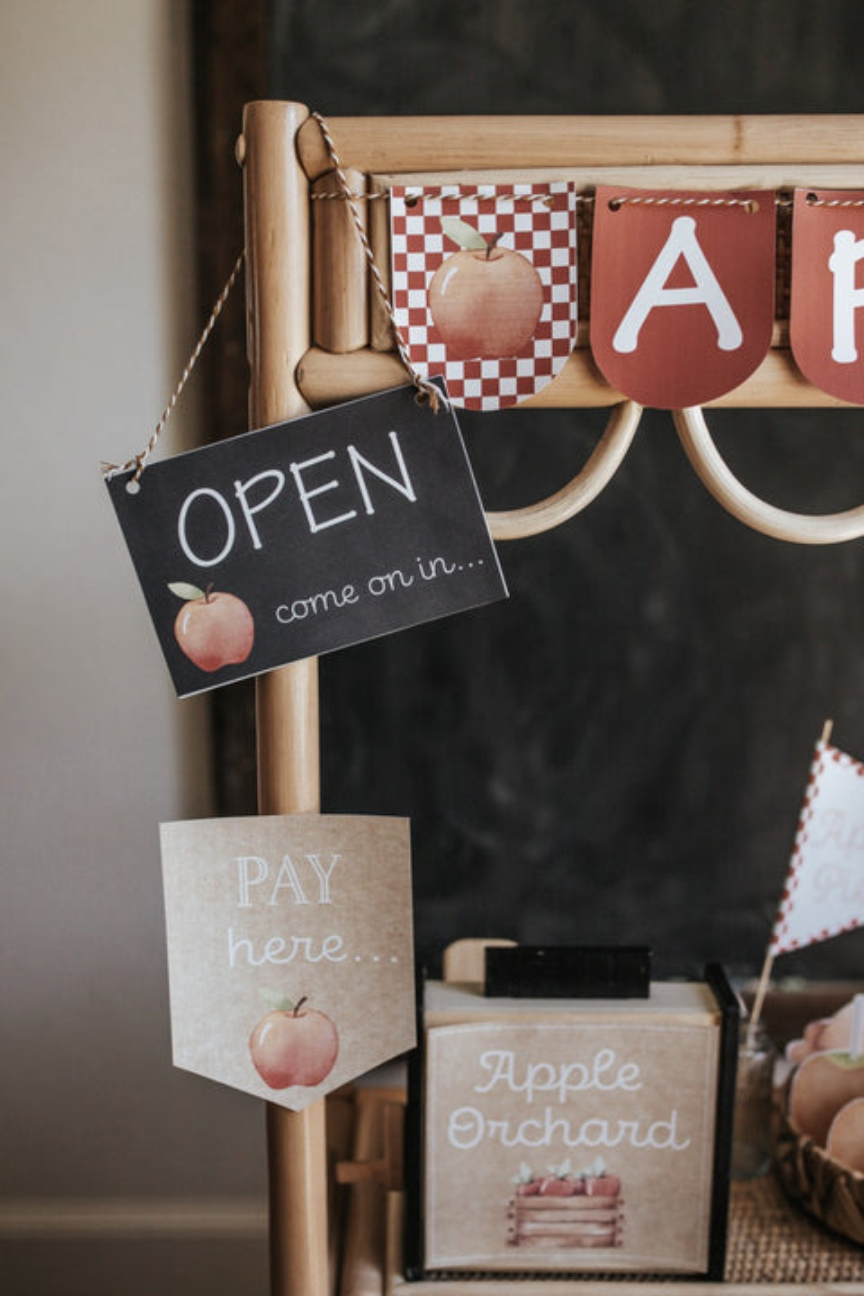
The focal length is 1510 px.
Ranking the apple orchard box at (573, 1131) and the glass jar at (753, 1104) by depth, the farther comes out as the glass jar.
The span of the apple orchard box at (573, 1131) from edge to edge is 7.4 in.
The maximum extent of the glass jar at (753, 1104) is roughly 4.1 in.
